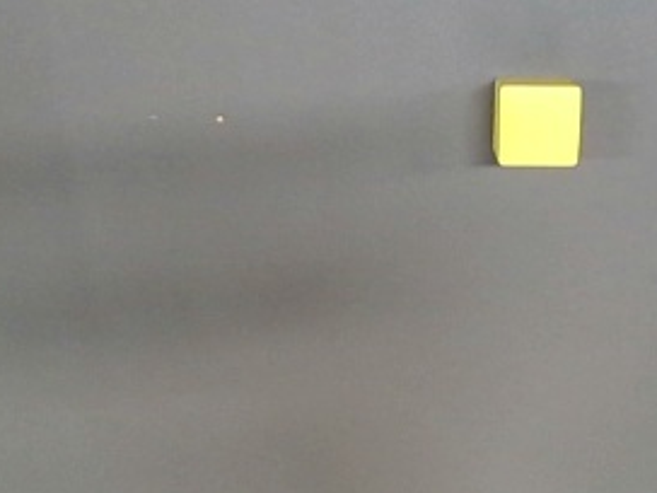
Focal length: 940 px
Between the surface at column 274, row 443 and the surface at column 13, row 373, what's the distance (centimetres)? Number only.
19.6
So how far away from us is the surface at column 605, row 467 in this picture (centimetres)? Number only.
66.7
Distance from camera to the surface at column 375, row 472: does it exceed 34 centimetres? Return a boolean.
True
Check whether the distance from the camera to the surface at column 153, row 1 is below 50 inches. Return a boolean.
True
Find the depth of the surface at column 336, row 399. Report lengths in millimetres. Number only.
677
